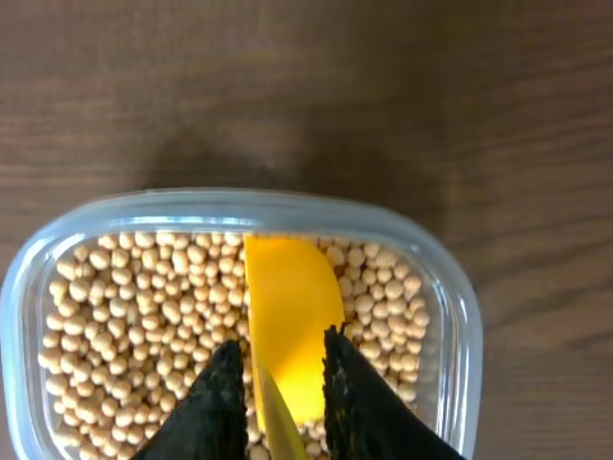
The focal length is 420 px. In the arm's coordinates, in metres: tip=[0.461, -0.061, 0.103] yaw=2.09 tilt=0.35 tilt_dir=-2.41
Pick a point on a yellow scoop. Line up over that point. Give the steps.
Yellow scoop: at (291, 267)
Spot straight below the gripper: (277, 334)
Gap right in the image ≈ 0.004 m
Gap up in the image ≈ 0.019 m
Image right, in the arm's axes = (cos(yaw), sin(yaw)) = (cos(2.09), sin(2.09)) = (-0.496, 0.868)
Image up, in the arm's axes = (-sin(yaw), cos(yaw)) = (-0.868, -0.496)
Move = gap right × image right + gap up × image up = 0.004 × (-0.496, 0.868) + 0.019 × (-0.868, -0.496) = (-0.018, -0.006) m
Target = tip + move = (0.461, -0.061) + (-0.018, -0.006) = (0.443, -0.067) m
Length of the move = √((-0.018)² + (-0.006)²) = 0.019 m
Lined up before moving (within 0.02 m)? 0.019 < 0.02, so yes
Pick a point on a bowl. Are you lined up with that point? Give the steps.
Bowl: at (189, 210)
Spot straight below the gripper: (277, 334)
Gap right in the image ≈ -0.029 m
Gap up in the image ≈ 0.036 m
Image right, in the arm's axes = (cos(yaw), sin(yaw)) = (cos(2.09), sin(2.09)) = (-0.496, 0.868)
Image up, in the arm's axes = (-sin(yaw), cos(yaw)) = (-0.868, -0.496)
Move = gap right × image right + gap up × image up = -0.029 × (-0.496, 0.868) + 0.036 × (-0.868, -0.496) = (-0.017, -0.043) m
Target = tip + move = (0.461, -0.061) + (-0.017, -0.043) = (0.444, -0.104) m
Length of the move = √((-0.017)² + (-0.043)²) = 0.046 m
Lined up (within 0.02 m)? 0.046 ≥ 0.02, so no
